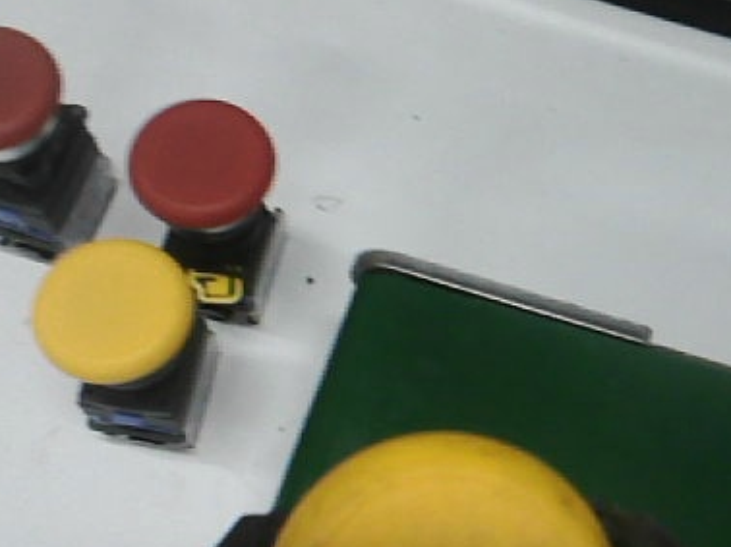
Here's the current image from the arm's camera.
(1) Need depth of the loose yellow button from the camera. (in mm) Reply in plain English.
Solution: The camera sees the loose yellow button at a depth of 233 mm.
(2) What does the loose yellow button measure across in mm? Reply in plain English.
Solution: Measured across, the loose yellow button comes to 37 mm.
(3) Depth estimate for the silver collar, please. (in mm) Reply in plain English.
Solution: The estimated depth of the silver collar from the camera is 262 mm.
(4) Please tell me the depth of the white table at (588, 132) as seen from the camera. (in mm) Reply in plain English.
Solution: In camera coordinates, the white table has a depth of 352 mm.
